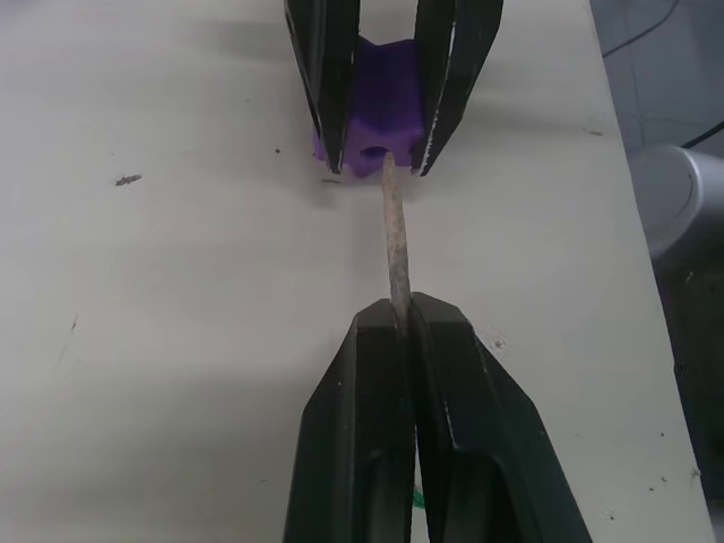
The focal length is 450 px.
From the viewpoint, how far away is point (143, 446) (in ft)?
0.35

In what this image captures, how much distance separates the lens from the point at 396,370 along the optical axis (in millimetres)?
68

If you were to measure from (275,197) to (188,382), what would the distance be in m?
0.06

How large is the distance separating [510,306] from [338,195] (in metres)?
0.06

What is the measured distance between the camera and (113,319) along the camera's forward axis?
4.62 inches

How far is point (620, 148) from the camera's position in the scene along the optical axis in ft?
0.51

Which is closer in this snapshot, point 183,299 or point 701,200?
point 183,299

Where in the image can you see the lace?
(394, 232)

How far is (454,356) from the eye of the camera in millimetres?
71

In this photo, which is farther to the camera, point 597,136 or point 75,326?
point 597,136

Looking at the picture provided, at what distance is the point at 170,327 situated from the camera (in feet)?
0.39

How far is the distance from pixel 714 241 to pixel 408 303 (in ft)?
0.96

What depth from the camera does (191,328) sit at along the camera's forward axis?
0.385ft

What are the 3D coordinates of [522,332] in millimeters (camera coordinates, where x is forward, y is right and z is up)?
(126, 45, -18)

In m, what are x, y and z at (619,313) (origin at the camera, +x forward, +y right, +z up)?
(0.131, 0.077, -0.014)

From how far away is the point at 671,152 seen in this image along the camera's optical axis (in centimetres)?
30.6

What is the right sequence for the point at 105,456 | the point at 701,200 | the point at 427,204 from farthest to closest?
the point at 701,200 > the point at 427,204 > the point at 105,456

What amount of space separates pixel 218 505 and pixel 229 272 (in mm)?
59
